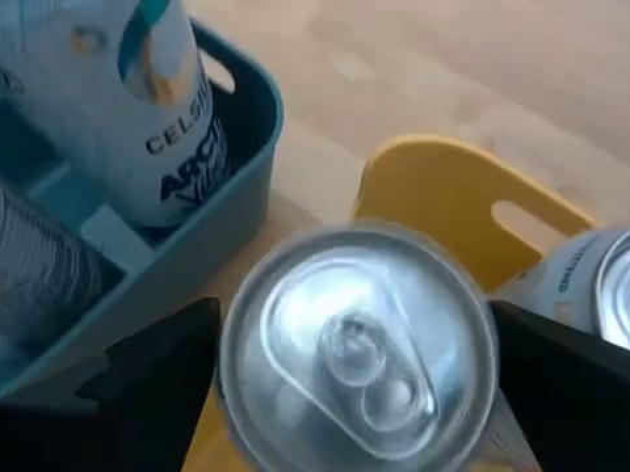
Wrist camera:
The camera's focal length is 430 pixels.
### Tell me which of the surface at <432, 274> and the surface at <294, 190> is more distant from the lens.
surface at <294, 190>

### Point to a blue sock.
Not found

